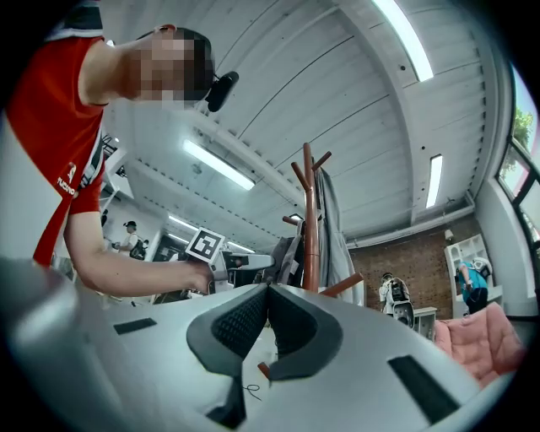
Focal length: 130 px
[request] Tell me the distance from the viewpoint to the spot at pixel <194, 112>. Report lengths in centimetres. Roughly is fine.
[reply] around 126 centimetres
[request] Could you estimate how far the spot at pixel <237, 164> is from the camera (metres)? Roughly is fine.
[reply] around 2.04 metres
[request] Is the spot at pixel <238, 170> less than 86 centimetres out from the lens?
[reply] nope
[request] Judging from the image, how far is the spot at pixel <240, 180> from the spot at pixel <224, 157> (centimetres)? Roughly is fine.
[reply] around 52 centimetres
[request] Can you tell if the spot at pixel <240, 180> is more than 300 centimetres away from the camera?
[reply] nope
